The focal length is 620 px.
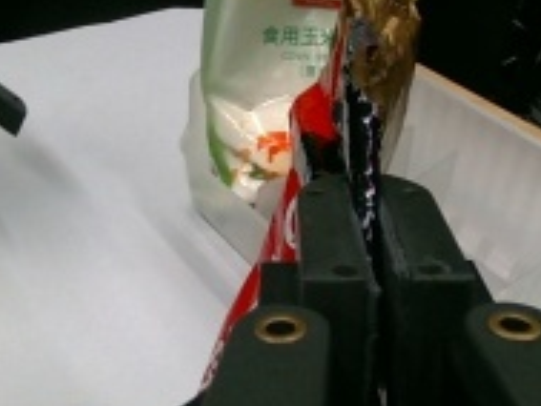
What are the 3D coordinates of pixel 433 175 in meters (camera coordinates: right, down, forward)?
(0.100, -0.017, 0.374)

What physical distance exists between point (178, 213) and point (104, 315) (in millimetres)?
95

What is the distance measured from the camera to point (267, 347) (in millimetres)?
66

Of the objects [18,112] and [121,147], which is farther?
[121,147]

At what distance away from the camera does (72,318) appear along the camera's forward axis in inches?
13.63

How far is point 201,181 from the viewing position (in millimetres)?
391

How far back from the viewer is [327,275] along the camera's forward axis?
77mm

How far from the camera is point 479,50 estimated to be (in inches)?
67.53

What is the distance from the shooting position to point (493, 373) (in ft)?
0.201

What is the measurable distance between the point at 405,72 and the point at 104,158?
0.847 ft

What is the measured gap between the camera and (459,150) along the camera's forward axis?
38.1cm

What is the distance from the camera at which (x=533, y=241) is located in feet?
1.171

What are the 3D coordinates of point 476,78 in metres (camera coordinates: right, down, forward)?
(0.602, -0.363, 1.771)

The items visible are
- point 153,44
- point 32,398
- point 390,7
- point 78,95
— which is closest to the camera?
point 390,7

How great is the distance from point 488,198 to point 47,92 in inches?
14.47

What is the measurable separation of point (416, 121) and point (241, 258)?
0.144 meters

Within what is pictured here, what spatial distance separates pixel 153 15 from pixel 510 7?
1.245 meters

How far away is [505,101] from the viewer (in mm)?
1825

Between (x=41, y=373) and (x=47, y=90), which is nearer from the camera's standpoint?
(x=41, y=373)

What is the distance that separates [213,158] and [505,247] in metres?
0.194

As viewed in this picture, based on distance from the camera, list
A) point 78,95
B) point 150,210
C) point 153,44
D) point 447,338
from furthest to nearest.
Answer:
point 153,44, point 78,95, point 150,210, point 447,338

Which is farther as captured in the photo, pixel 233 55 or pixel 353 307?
pixel 233 55

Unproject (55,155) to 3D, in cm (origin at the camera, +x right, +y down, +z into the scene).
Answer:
(-15.6, -3.5, 46.2)
